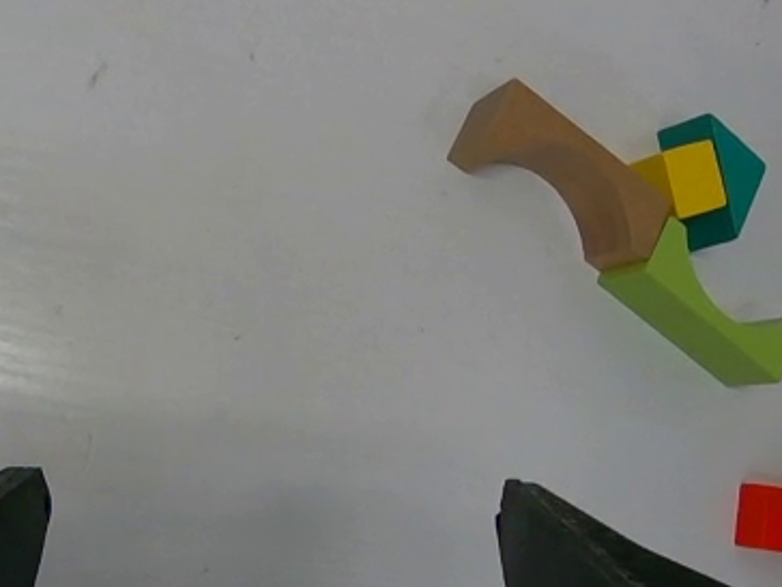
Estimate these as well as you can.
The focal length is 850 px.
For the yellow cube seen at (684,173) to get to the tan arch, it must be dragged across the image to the left.
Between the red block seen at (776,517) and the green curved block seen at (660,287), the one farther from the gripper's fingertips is the red block.
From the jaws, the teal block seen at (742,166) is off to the right as seen in the photo.
